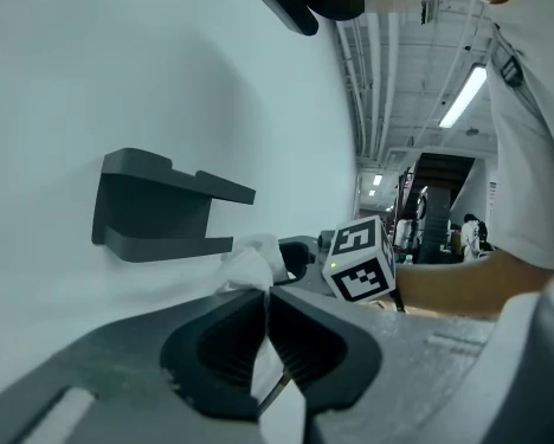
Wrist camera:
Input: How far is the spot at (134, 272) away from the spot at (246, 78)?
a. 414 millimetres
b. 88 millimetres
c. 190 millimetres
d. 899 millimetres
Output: a
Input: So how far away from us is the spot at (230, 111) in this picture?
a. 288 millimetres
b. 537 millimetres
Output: a
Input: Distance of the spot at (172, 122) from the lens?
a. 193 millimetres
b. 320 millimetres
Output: a
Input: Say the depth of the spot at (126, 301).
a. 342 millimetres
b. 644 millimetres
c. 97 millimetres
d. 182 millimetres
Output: d
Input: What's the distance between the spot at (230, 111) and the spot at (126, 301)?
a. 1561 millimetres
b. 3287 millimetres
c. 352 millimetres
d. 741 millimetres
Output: c
